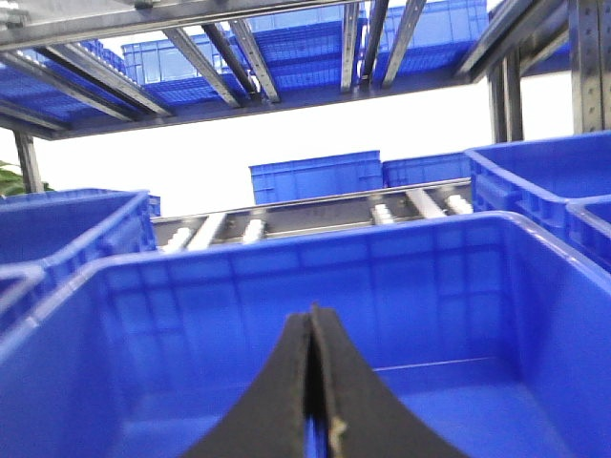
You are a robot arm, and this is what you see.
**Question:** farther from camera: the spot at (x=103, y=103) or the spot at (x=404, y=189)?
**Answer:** The spot at (x=103, y=103)

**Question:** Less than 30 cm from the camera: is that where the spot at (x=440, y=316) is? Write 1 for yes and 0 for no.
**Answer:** 0

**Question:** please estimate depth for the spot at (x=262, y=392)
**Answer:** Roughly 7.8 cm

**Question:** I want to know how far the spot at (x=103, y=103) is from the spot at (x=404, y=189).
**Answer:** Roughly 131.6 cm

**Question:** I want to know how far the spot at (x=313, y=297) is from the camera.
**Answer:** Roughly 48.5 cm

